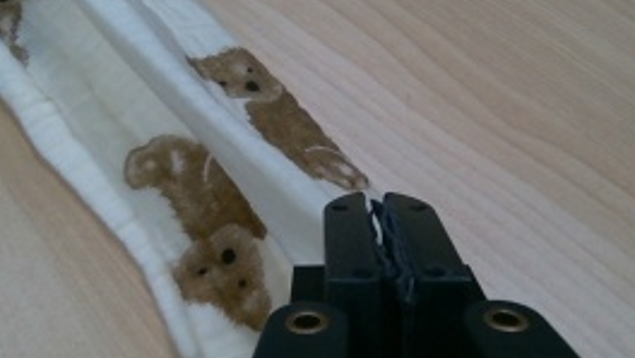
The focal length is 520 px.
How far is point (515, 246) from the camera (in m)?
0.175
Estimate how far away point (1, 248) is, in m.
0.173
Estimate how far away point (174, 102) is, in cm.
18.7
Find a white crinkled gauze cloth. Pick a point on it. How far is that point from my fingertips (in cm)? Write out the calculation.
Where the fingertips would meet: at (372, 229), depth: about 11.2 cm
White crinkled gauze cloth: at (164, 121), depth: about 19.2 cm
Ahead = object depth - fingertip depth = 19.2 - 11.2 = 8.0 cm
Right of the fingertips: about -7.0 cm
Down from the fingertips: about -3.5 cm
Distance = sqrt(ahead^2 + right^2 + down^2) = sqrt(8.0^2 + (-7.0)^2 + (-3.5)^2) = 11.2 cm
